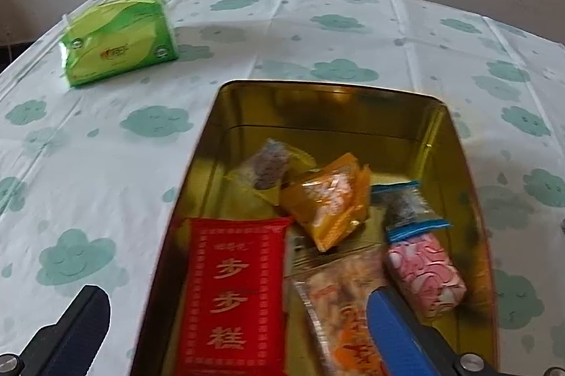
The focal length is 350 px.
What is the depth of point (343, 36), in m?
0.38
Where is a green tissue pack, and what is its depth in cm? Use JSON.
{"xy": [121, 40], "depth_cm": 34.6}
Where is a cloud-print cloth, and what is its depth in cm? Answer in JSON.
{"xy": [69, 160], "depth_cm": 29.9}
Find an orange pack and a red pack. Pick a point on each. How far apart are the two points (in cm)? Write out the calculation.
Orange pack: pixel (327, 200), depth ≈ 21.1 cm
Red pack: pixel (235, 308), depth ≈ 17.5 cm
Difference in the image plane ≈ 7.8 cm
Depth difference = 21.1 - 17.5 = 3.6 cm
Straight-line distance = √(difference in the image plane² + depth difference²) = √(7.8² + 3.6²) = 8.6 cm
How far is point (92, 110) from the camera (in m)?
0.34
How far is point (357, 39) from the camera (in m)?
0.38
